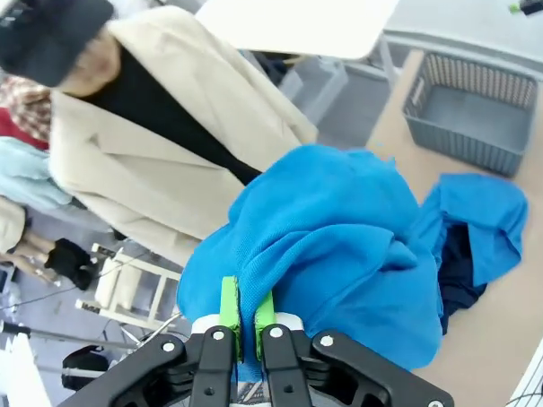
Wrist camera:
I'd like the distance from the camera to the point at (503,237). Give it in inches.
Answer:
The camera is 22.0 inches from the point at (503,237).
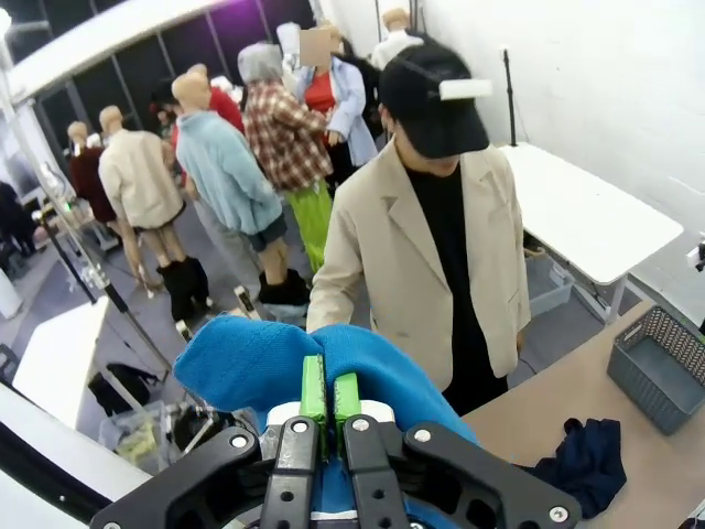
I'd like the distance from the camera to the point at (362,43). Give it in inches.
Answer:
The camera is 180.1 inches from the point at (362,43).
